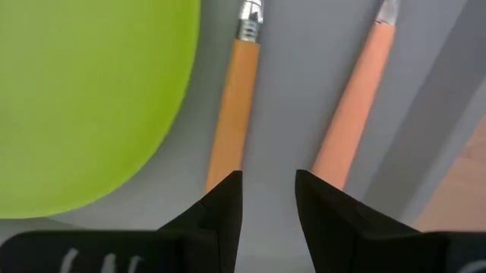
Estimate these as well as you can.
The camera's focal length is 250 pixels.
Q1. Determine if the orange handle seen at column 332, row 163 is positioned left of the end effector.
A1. No

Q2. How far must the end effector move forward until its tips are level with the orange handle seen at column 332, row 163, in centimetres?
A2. Projected onto the approach axis, the distance from the fingertips to the orange handle seen at column 332, row 163 comes to 2.8 centimetres.

